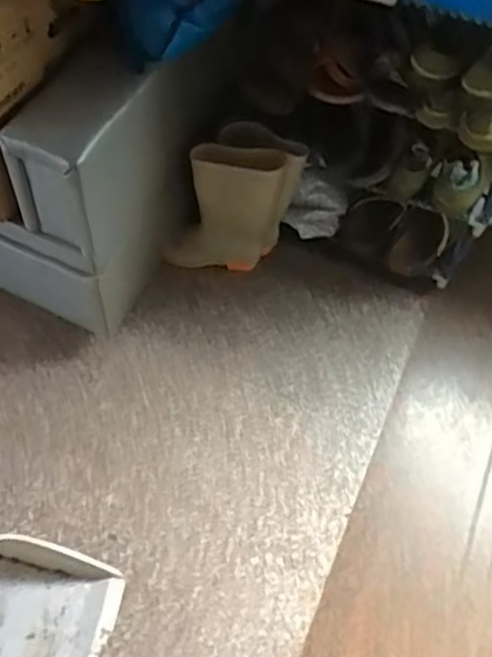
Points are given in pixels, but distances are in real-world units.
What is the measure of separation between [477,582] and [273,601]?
1.070ft

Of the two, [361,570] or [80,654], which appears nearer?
[80,654]

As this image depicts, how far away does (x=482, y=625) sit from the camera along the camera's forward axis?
1.090 m

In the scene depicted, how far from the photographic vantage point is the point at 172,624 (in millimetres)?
1046

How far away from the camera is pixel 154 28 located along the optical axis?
0.927m

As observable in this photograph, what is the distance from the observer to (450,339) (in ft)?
4.456

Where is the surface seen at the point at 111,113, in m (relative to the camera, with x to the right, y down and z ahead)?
(-0.189, -0.303, 0.893)

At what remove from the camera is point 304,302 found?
1.369 m

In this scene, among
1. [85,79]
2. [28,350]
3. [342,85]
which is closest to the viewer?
[85,79]

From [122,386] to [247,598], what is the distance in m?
0.422

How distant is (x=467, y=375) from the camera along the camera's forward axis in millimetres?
1315

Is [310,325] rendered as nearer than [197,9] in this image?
No

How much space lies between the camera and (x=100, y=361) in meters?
1.265

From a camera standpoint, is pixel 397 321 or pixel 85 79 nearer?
pixel 85 79

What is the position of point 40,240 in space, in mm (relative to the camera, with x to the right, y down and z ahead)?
(-340, -147, 1059)

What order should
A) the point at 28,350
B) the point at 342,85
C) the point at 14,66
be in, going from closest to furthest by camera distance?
the point at 14,66 < the point at 342,85 < the point at 28,350

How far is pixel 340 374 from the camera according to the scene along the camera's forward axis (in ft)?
4.263

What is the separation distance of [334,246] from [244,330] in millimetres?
281

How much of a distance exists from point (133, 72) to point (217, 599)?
0.814 metres

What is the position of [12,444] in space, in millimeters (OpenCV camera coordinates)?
(-415, 203, 1173)

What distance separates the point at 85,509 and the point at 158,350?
324 millimetres

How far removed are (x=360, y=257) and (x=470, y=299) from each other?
0.780ft

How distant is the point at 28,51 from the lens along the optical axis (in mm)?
858
